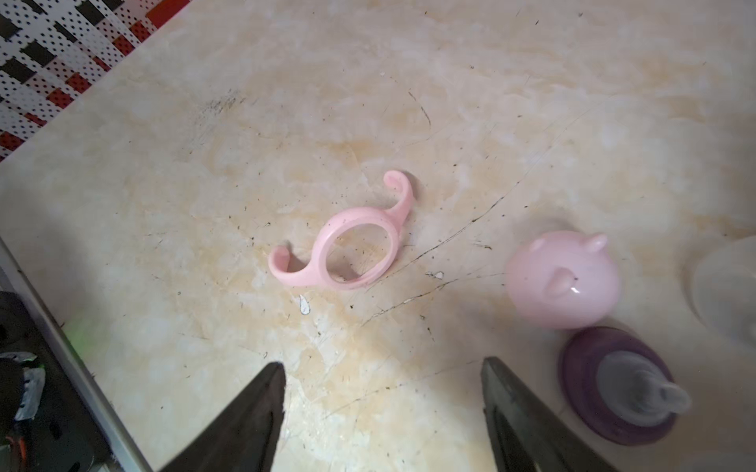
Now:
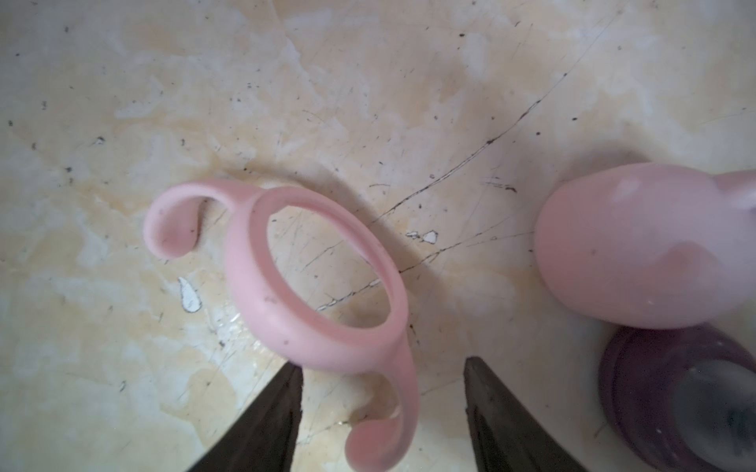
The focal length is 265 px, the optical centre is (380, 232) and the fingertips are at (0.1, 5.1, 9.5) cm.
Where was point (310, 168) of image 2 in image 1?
[371, 237]
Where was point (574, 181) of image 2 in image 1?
[528, 242]
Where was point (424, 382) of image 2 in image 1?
[436, 365]
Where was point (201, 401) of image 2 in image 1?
[306, 367]
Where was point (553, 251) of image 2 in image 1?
[513, 283]
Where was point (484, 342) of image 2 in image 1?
[475, 342]
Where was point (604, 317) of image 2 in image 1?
[547, 323]
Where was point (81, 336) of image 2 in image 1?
[248, 325]
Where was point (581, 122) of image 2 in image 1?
[530, 208]
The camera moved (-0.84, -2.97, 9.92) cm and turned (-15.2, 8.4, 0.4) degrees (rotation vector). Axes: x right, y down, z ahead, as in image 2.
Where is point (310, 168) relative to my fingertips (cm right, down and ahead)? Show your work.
Match in image 1: (371, 237)
Lens distortion: small
Without the rotation = (371, 237) rotated by (15.2, -8.4, -0.4) degrees = (330, 165)
Parallax in x = 330 - 310 = 20 px
Pixels from centre = 330 - 380 = -50 px
Depth = (focal length * move right - pixels from centre * move ahead) / parallax = (265 * (-0.84) - (-50) * 9.92) / 20 = (-222.6 - (-496)) / 20 = 273.4 / 20 = 13.7 cm
Right of the camera ~ -3.6 cm
Down from the camera ~ -3.1 cm
From the fingertips = (right, down, depth) - fingertips = (-3.6, -3.1, 13.7) - (0.1, 5.1, 9.5) = (-3.7, -8.2, 4.2) cm
Between the fingers? no
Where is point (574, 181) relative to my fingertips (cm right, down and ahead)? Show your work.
Match in image 1: (528, 242)
Lens distortion: small
Without the rotation = (528, 242) rotated by (15.2, -8.4, -0.4) degrees = (483, 171)
Parallax in x = 483 - 574 = -91 px
Pixels from centre = 483 - 380 = 103 px
Depth = (focal length * move right - pixels from centre * move ahead) / parallax = (265 * (-0.84) - 103 * 9.92) / (-91) = (-222.6 - 1021.76) / (-91) = -1244.36 / (-91) = 13.7 cm
Right of the camera = (x - centre x) * depth / focal length = (574 - 380) * 13.7 / 265 = 10.0 cm
Down from the camera = (y - centre y) * depth / focal length = (181 - 232) * 13.7 / 265 = -2.6 cm
From the fingertips = (right, down, depth) - fingertips = (10.0, -2.6, 13.7) - (0.1, 5.1, 9.5) = (9.9, -7.7, 4.2) cm
Between the fingers? no
